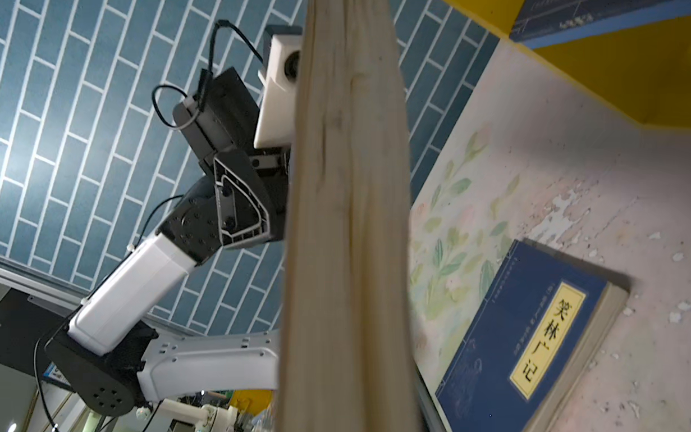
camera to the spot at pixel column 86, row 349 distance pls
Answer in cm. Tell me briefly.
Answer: Estimated at 39.1 cm.
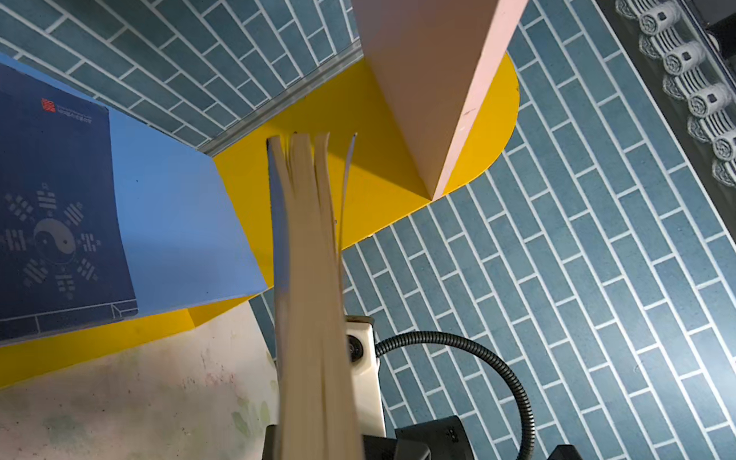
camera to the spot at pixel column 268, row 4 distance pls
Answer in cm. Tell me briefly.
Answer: Estimated at 63.2 cm.
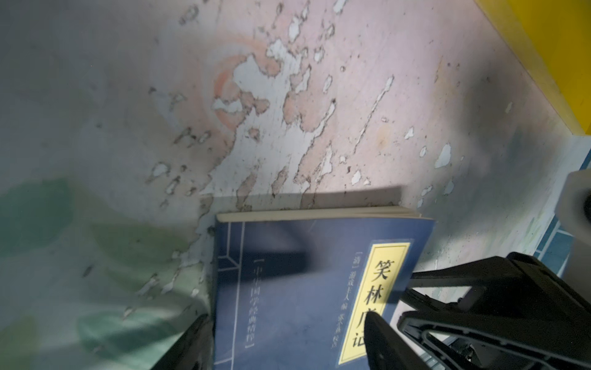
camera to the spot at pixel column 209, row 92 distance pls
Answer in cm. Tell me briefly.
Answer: Estimated at 7.2 cm.
